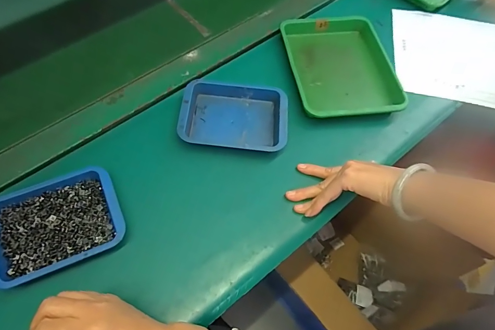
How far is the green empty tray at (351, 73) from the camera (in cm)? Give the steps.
Endpoints: (282, 23), (403, 108)
Real span ≈ 24.8 cm
Span in pixels = √((403 - 282)² + (108 - 23)²) = 148 px
Focal length ≈ 310 px
Distance from the camera = focal length · real span / span in pixels = 310 · 24.8 / 148 = 51.9 cm
